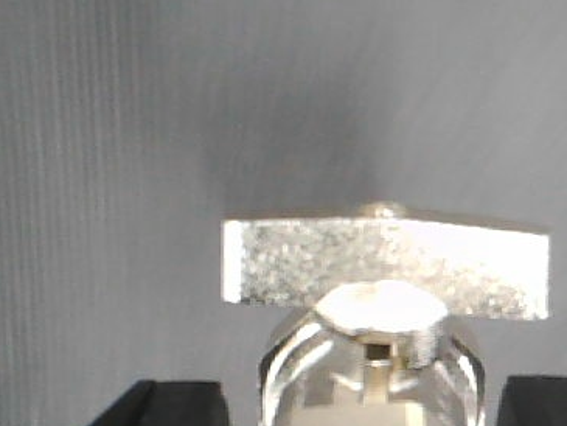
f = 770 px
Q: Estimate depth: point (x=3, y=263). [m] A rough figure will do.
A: Roughly 0.21 metres from the viewpoint.
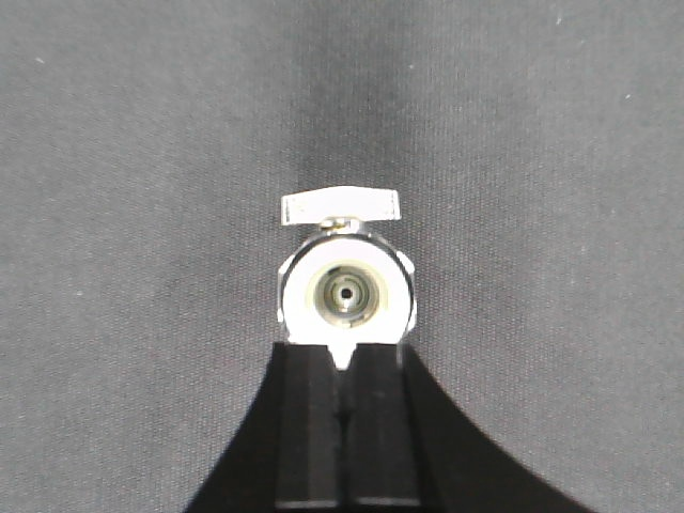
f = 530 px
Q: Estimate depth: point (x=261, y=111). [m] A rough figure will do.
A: Roughly 0.27 metres from the viewpoint.
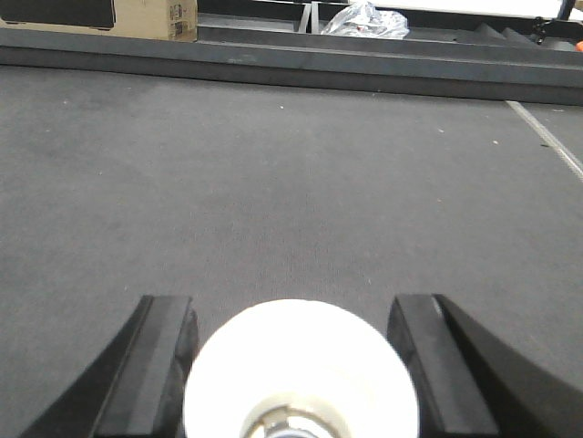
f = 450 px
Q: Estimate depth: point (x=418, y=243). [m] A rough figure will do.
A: Roughly 0.55 metres from the viewpoint.
